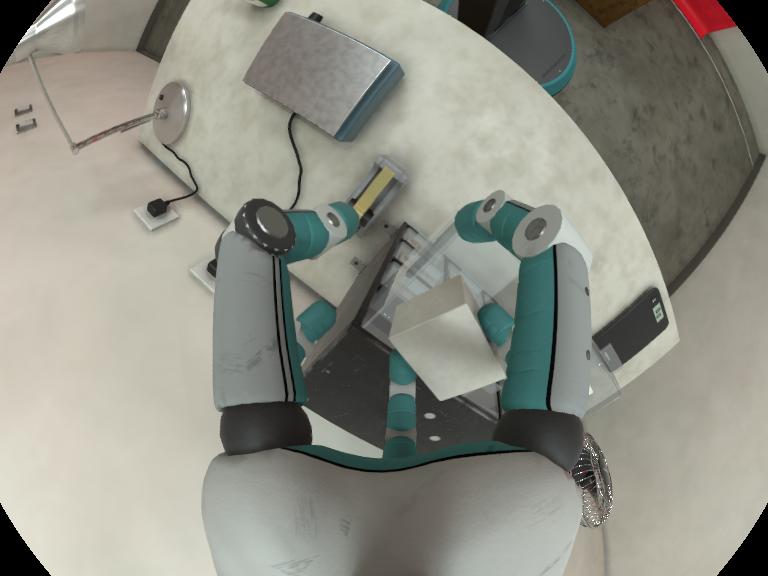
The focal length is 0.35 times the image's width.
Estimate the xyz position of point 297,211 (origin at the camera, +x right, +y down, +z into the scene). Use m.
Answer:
(-0.028, -0.025, 0.080)

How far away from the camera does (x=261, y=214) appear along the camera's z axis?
61 millimetres

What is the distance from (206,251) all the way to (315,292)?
0.874ft

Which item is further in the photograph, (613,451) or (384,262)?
(613,451)

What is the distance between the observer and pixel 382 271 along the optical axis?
0.292 metres

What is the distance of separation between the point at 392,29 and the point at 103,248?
63.8 cm

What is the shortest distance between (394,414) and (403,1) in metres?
0.560

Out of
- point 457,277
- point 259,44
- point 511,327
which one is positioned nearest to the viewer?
point 511,327

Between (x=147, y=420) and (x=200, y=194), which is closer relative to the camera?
(x=147, y=420)

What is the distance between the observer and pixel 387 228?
0.471 m

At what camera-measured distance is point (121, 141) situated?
1.389 feet

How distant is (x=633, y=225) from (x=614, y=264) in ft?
0.300

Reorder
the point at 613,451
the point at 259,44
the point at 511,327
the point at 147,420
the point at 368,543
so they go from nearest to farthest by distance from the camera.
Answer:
the point at 368,543, the point at 511,327, the point at 147,420, the point at 259,44, the point at 613,451

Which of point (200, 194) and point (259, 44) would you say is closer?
point (259, 44)

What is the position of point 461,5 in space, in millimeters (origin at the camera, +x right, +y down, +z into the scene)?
(236, -860, 449)

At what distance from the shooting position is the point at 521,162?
1.185ft

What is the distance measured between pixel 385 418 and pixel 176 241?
0.514 meters

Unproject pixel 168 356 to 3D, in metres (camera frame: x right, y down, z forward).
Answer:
(-0.325, 0.103, 0.298)

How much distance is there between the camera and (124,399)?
0.212 m

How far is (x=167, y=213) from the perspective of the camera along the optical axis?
1.414 ft

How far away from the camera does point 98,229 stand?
292 millimetres

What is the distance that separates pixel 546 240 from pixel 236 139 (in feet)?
1.947

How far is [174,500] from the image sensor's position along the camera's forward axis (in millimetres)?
177
